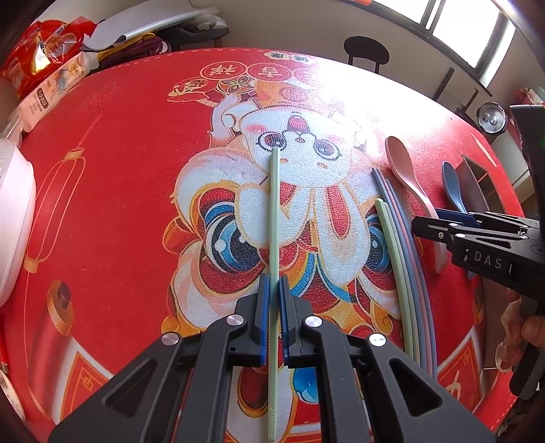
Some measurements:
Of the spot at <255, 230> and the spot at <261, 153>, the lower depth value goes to the spot at <255, 230>.
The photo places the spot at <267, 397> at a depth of 9.8 centimetres.
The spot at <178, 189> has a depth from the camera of 15.4 centimetres.
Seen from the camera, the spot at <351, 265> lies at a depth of 14.2 centimetres.
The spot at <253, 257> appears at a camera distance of 13.8 centimetres.
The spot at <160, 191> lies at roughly 15.1 centimetres from the camera.
